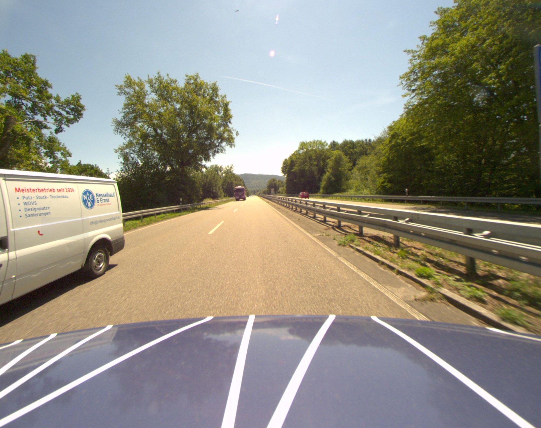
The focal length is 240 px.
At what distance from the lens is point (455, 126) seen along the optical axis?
74.2 feet

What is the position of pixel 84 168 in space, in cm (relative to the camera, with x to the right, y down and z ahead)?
(-4036, -967, 4768)

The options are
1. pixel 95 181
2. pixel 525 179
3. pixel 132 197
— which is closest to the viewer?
pixel 525 179

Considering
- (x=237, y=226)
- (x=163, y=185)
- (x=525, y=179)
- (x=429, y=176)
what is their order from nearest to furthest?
1. (x=237, y=226)
2. (x=525, y=179)
3. (x=429, y=176)
4. (x=163, y=185)

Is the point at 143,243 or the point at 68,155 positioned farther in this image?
the point at 68,155

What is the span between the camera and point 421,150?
24316 millimetres

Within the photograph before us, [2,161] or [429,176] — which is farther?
[429,176]

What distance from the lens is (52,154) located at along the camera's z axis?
21.7 metres

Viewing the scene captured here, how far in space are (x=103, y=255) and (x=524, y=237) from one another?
11539 mm

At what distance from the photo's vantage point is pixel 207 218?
16370mm

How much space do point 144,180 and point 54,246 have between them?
72.8 ft

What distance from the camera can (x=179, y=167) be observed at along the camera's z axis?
29.8 meters

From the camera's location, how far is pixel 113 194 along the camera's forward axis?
4.99 metres

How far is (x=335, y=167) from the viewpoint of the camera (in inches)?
2182

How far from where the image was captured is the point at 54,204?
11.2 ft

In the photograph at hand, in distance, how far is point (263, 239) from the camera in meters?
8.66

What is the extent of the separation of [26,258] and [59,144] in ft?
74.3

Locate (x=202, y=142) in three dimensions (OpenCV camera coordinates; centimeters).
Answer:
(-879, -911, 2923)

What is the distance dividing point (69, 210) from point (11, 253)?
43.7 inches

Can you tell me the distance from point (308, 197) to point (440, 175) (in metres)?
26.4

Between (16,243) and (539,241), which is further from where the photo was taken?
(539,241)

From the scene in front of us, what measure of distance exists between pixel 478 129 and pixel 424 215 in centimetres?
954

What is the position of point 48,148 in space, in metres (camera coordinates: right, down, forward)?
(-21.39, -6.26, 20.79)
